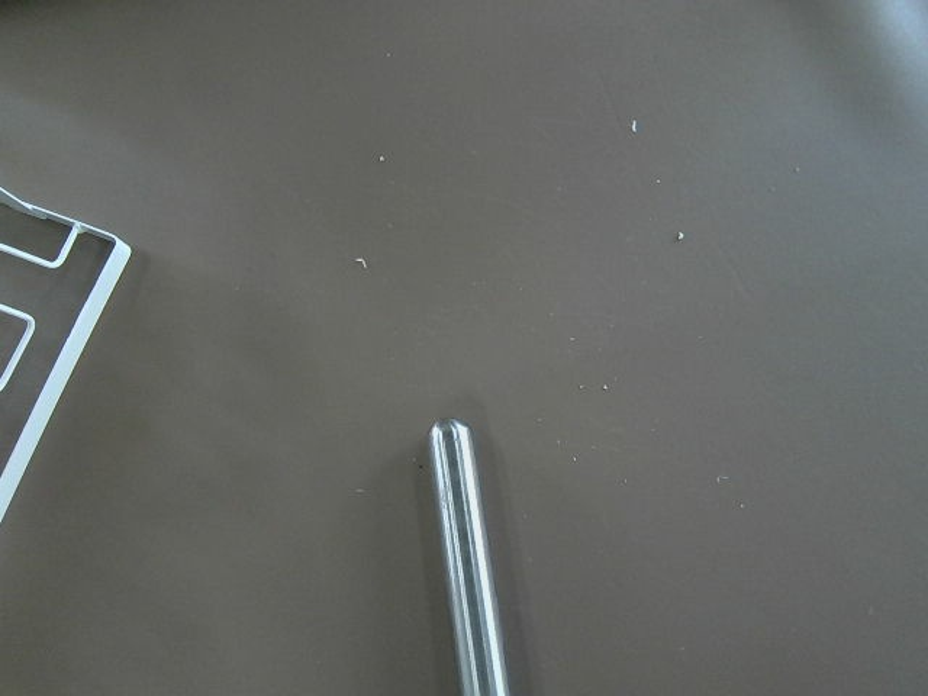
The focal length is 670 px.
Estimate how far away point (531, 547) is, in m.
0.340
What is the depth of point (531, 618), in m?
0.332
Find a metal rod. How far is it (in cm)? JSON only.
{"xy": [471, 595], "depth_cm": 32.7}
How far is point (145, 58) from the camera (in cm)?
40.0
